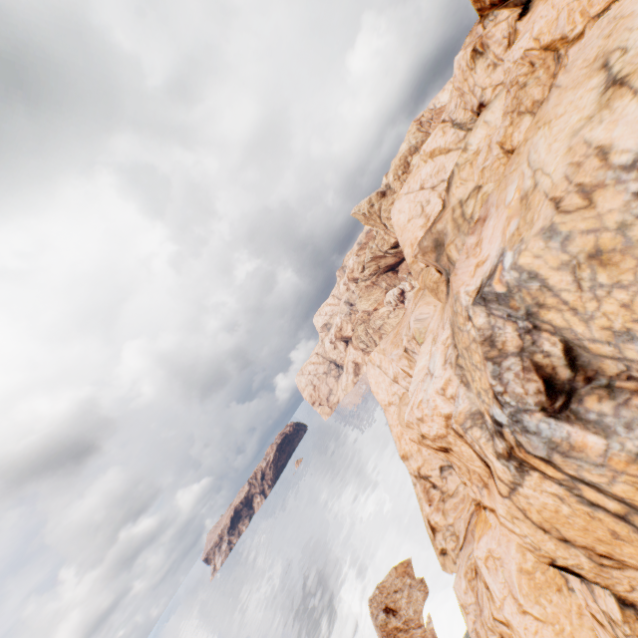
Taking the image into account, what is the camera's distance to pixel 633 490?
7.79 meters

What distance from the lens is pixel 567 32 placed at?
50.3 feet

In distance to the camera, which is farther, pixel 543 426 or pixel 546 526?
pixel 546 526

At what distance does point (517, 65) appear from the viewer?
17.5m

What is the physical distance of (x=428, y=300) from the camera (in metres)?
28.3

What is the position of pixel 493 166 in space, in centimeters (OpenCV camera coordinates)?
(1011, -879, 1844)

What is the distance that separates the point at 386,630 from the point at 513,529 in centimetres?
3330

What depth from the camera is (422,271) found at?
3022 cm

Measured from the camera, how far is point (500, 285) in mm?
9234

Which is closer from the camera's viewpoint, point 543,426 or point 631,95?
point 631,95

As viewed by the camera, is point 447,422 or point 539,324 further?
point 447,422

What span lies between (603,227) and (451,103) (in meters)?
31.5

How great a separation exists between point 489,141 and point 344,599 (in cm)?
6308

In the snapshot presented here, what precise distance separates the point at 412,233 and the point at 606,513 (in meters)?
28.9

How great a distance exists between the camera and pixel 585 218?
6.86 m

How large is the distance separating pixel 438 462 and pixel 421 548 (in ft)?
41.8

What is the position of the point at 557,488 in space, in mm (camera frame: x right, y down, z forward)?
(7666, 5457, 10242)

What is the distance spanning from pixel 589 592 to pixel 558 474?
8880mm

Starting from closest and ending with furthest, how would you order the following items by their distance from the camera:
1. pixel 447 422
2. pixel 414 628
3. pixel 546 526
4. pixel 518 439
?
pixel 518 439
pixel 546 526
pixel 447 422
pixel 414 628

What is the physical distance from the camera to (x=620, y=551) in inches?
399

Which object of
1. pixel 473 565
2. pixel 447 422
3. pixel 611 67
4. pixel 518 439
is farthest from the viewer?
pixel 473 565

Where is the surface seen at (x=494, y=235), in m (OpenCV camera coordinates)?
(5.56, -2.63, 10.08)

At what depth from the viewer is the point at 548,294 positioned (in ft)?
27.5
